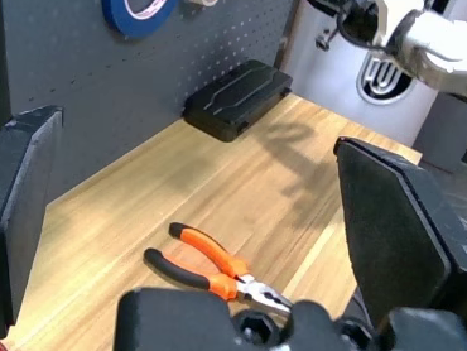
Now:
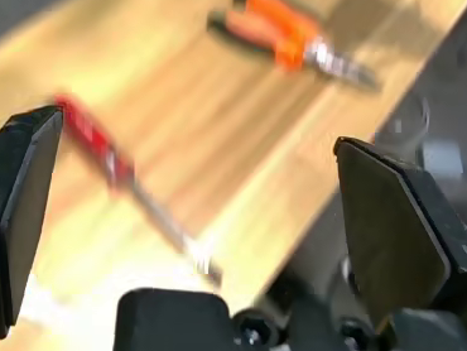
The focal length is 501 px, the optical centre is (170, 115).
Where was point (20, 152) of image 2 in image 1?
on the gripper
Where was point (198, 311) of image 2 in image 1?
on the gripper
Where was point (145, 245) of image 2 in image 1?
out of view
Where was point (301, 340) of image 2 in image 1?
on the gripper
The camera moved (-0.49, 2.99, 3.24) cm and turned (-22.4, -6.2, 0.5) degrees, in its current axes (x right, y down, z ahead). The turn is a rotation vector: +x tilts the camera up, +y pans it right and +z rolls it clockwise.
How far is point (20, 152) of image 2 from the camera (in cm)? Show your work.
Match in image 1: it moves with the camera, so can't triangulate
Depth: about 10.0 cm
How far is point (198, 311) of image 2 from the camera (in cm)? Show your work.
Match in image 1: it moves with the camera, so can't triangulate
Depth: about 6.1 cm
